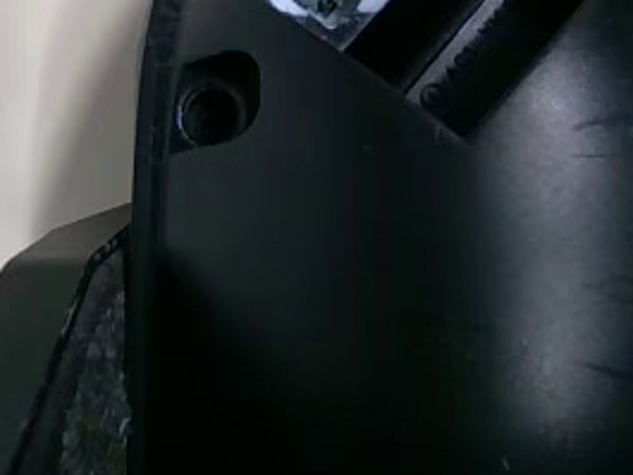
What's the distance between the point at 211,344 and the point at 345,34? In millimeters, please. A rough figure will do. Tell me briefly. Roughly 30 mm in a straight line.
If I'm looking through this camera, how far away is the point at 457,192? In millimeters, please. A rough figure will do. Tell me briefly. Close to 80 mm.
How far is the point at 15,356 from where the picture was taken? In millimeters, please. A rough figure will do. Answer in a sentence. The depth is 67 mm.
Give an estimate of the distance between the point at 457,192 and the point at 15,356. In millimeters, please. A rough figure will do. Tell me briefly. 37 mm or so.
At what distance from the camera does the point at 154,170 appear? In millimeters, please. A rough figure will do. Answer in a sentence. That's 84 mm.
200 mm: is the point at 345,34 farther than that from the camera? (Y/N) N
